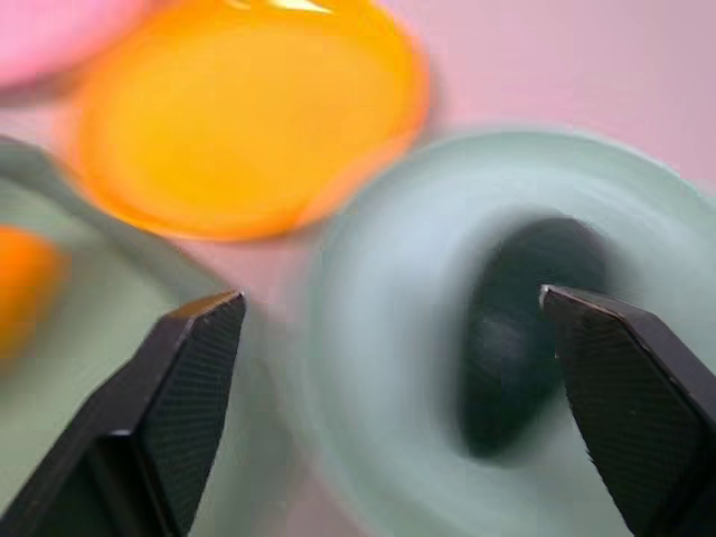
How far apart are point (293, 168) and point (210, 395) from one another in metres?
0.166

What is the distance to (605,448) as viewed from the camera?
7.8 centimetres

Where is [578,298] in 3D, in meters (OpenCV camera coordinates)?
(0.045, 0.006, 0.087)

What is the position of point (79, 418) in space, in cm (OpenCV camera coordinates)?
(-3.6, 2.0, 5.9)

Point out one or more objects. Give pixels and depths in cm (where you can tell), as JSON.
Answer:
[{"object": "mango", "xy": [24, 292]}, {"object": "mint green plate", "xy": [369, 335], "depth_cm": 17.7}]

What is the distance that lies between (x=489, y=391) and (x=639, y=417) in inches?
3.67

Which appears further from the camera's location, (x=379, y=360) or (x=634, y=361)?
(x=379, y=360)

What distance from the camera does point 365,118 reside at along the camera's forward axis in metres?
0.239

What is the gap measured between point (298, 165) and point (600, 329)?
0.587 ft

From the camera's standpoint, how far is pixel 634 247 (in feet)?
0.609

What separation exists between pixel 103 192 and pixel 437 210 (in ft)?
0.552

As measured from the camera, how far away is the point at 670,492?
0.206 ft

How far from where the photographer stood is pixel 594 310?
80 millimetres

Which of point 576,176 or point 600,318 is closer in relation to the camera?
point 600,318

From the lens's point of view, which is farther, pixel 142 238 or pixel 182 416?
pixel 142 238

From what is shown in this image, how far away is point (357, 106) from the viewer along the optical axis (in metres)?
0.244

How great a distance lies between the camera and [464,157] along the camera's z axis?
0.210 meters

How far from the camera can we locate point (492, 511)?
5.60 inches
